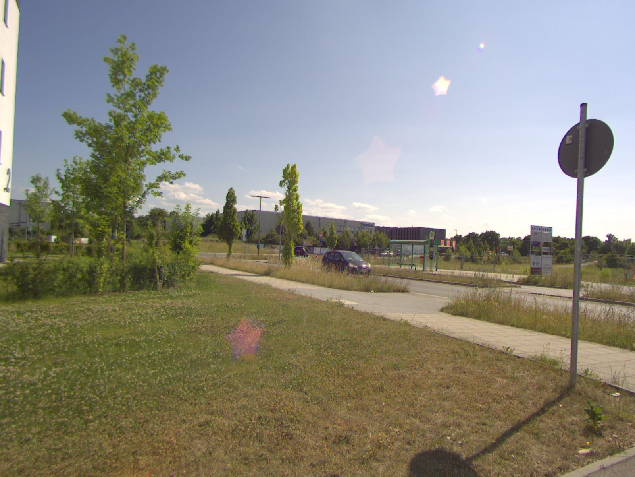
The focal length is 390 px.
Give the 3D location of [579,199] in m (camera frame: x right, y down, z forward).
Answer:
(2.72, -0.39, 3.98)

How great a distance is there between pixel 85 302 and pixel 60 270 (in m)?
1.91

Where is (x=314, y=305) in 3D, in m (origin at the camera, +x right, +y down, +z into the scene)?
(-0.05, 1.39, 8.38)

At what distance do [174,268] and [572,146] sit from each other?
10.3m

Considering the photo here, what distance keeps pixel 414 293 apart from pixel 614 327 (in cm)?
695

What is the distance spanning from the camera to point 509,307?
31.7ft

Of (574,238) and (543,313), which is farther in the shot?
(543,313)

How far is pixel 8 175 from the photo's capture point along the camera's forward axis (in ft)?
71.6

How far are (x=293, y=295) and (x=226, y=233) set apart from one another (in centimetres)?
2226

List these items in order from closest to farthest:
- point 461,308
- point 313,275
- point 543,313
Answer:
point 543,313 < point 461,308 < point 313,275

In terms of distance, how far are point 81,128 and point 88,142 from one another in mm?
399

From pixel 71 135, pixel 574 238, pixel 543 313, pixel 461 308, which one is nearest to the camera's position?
pixel 574 238

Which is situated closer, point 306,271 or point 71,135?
point 71,135

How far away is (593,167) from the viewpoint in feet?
12.9

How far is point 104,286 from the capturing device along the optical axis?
10.7 meters

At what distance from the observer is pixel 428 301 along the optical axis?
11.9 meters

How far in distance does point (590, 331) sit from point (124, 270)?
1072 cm

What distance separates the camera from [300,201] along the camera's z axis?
2241cm

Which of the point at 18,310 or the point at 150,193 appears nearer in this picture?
the point at 18,310

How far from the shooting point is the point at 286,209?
70.9ft

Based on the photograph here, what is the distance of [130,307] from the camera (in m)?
7.59

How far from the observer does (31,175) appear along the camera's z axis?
32621 mm

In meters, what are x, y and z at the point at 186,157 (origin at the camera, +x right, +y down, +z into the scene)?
(-3.91, -2.33, 11.81)
